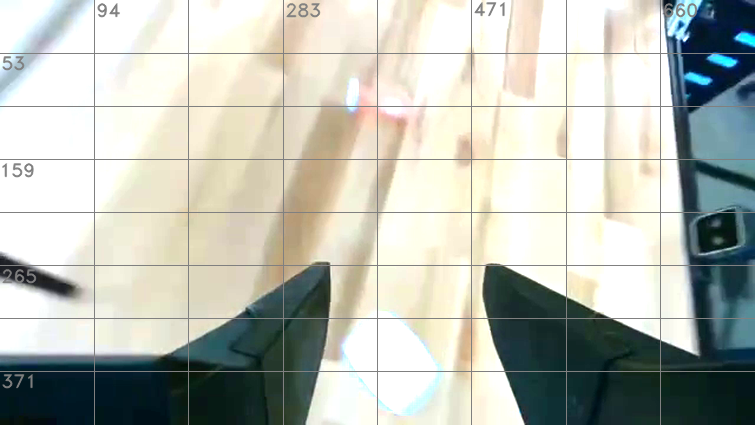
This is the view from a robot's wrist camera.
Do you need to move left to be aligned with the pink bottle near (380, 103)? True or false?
true

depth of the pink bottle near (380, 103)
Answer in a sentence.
That's 39.4 cm.

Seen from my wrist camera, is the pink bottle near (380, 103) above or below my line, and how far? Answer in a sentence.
Moving 3.0 cm up aligns it.

